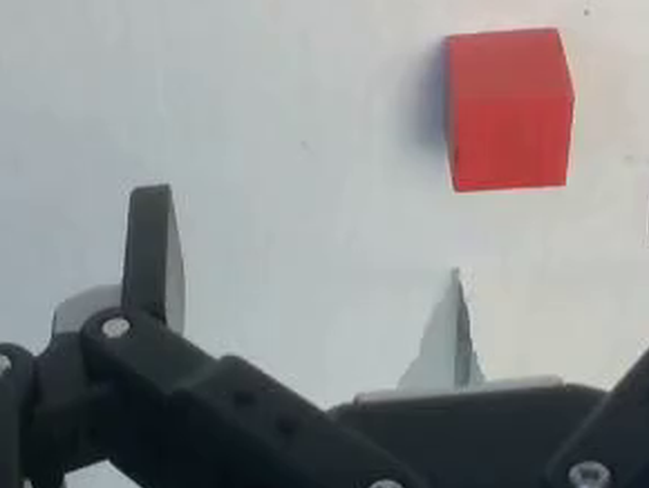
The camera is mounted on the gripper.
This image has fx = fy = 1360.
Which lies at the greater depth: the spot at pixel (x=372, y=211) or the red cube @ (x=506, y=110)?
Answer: The spot at pixel (x=372, y=211).
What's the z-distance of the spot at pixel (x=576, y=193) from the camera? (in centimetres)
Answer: 66.6 cm.
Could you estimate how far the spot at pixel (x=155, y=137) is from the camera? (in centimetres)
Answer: 64.3 cm.
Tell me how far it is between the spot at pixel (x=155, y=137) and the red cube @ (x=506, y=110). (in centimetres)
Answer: 16.9 cm.
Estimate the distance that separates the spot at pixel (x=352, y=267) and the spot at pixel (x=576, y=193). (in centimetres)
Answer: 11.5 cm.
